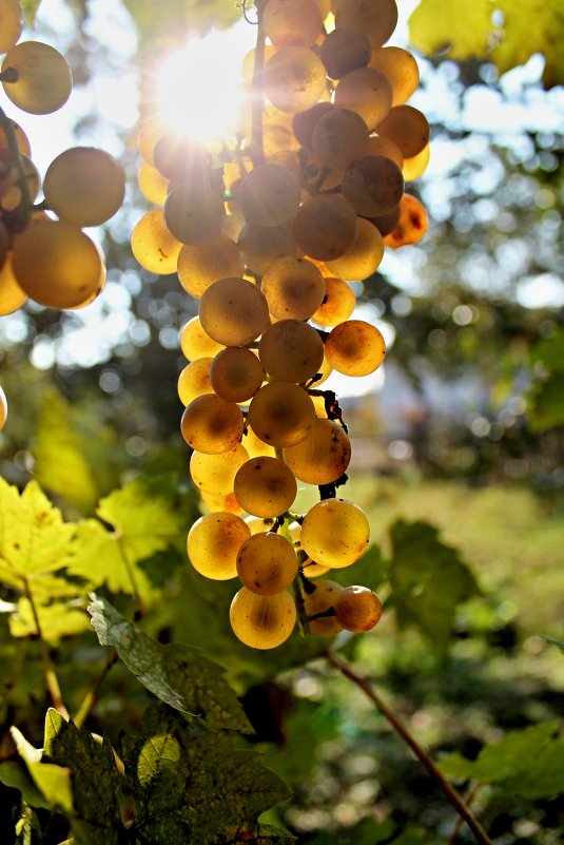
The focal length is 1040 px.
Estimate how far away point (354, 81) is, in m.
0.297
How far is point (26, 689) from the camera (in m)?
0.351
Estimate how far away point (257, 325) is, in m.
0.274
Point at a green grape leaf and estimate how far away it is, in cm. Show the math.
Location: (171, 671)
Endpoints: (89, 610), (249, 728)
Apparent size = sqrt((249 - 89)^2 + (728 - 610)^2) = 199 px
True size ≈ 5.4 cm
Depth = focal length * true size / apparent size = 1040 * 5.4 / 199 = 28.2 cm
